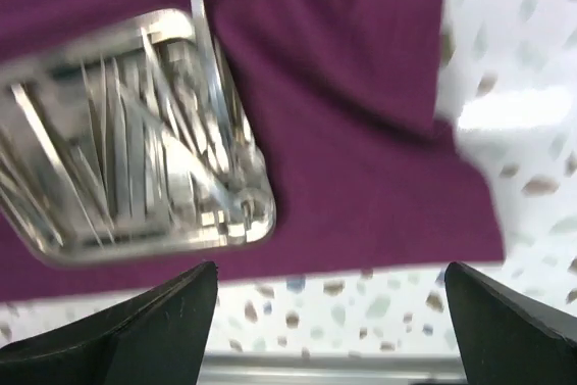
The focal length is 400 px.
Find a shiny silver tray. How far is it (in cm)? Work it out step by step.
Position in the image: (118, 171)
Edge pixels: (88, 35), (153, 254)
Span in pixels = √((153 − 88)² + (254 − 35)²) = 228 px
Physical span ≈ 17.4 cm
Distance = focal length × physical span ÷ span in pixels = 400 × 17.4 ÷ 228 = 30.5 cm
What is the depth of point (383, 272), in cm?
31.5
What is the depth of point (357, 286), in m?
0.33
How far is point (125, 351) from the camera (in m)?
0.08
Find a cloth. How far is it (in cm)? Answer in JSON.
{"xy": [331, 48], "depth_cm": 23.8}
